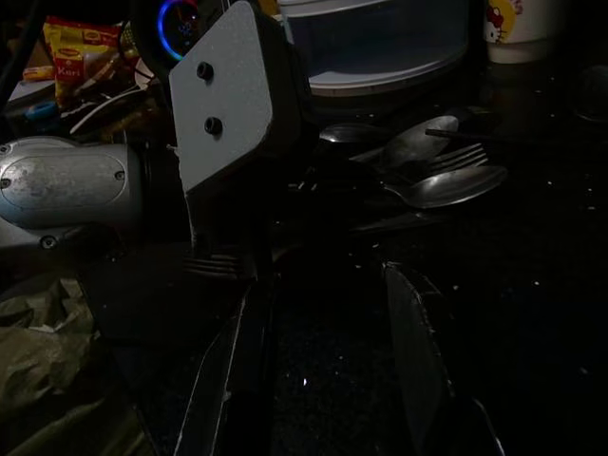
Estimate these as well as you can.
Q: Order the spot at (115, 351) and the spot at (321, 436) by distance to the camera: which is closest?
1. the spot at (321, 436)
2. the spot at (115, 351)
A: 1
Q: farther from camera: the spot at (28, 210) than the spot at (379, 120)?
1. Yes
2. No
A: 2
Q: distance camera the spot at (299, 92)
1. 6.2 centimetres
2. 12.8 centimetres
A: 2
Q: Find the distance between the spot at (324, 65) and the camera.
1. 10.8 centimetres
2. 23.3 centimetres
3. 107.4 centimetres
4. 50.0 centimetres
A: 4
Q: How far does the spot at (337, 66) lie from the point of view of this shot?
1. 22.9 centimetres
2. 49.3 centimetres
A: 2
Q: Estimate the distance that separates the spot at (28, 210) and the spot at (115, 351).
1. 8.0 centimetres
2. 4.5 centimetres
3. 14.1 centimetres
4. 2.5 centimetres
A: 1
